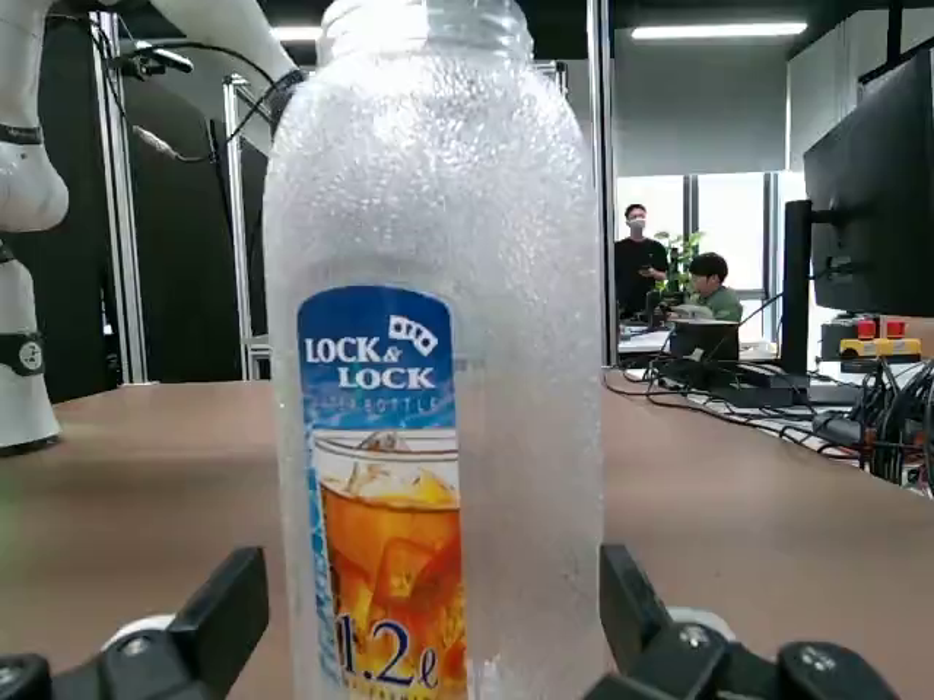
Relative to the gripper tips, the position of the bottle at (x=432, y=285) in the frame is higher.
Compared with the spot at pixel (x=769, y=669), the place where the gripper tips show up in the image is higher.
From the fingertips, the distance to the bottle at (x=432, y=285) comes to 3 in.
